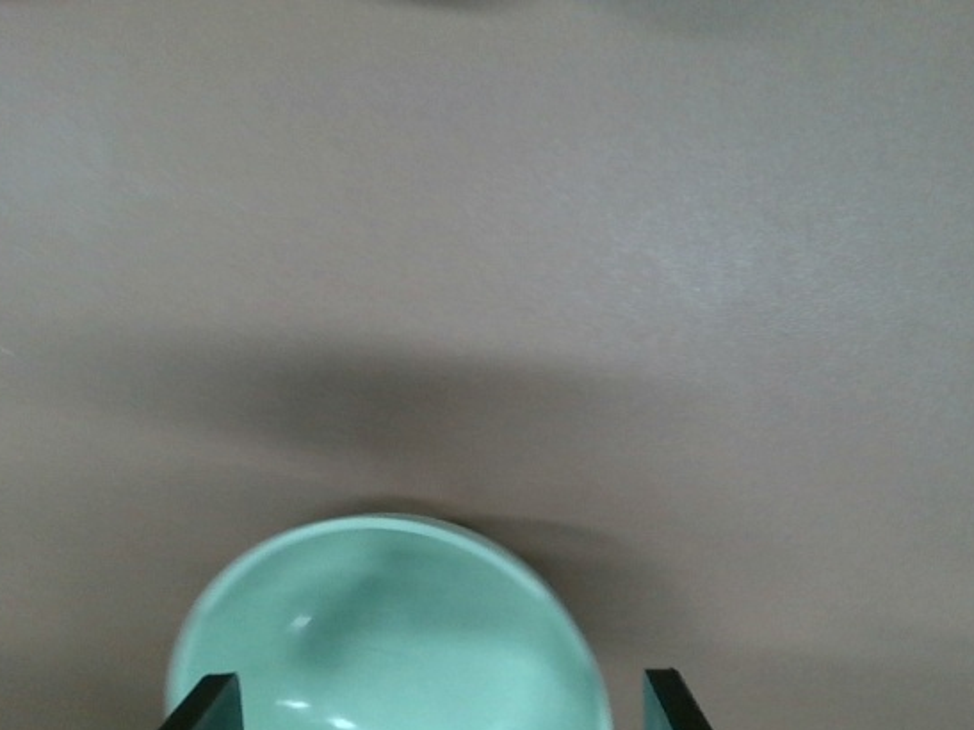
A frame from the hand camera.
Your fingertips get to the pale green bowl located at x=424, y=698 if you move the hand 0.01 m left, 0.05 m down and 0.08 m forward.
